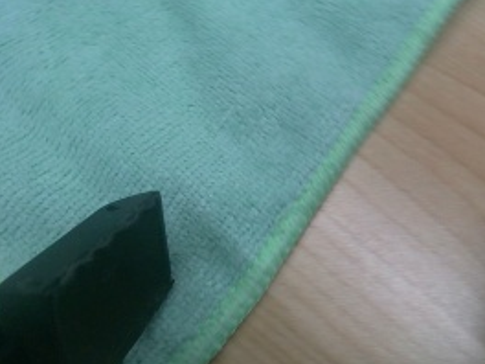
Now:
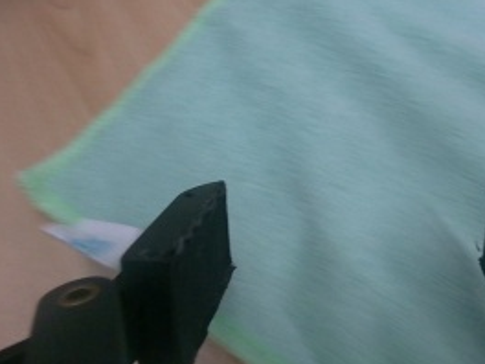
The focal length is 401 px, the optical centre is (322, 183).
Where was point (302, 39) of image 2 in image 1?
out of view
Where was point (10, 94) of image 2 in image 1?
out of view
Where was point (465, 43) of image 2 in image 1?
out of view
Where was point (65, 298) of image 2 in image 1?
on the gripper
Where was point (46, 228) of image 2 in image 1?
out of view
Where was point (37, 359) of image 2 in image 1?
on the gripper
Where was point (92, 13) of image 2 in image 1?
out of view
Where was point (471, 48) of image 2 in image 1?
out of view
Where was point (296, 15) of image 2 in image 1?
out of view
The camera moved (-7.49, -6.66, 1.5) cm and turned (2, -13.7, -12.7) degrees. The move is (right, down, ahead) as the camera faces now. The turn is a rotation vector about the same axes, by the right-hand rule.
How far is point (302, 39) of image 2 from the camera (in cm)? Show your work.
In image 1: out of view, so can't triangulate
Depth by eye ≈ 17.1 cm
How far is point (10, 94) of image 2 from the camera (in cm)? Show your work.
In image 1: out of view, so can't triangulate
Depth by eye ≈ 17.4 cm
